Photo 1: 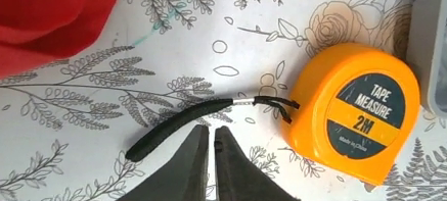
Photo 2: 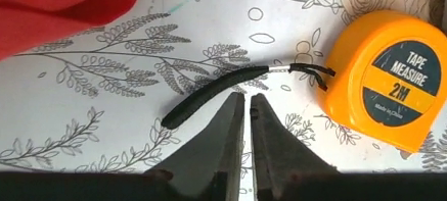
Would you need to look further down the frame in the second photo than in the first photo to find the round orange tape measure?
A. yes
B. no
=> B
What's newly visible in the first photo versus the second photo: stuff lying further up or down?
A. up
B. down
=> A
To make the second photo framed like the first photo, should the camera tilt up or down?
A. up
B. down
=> A
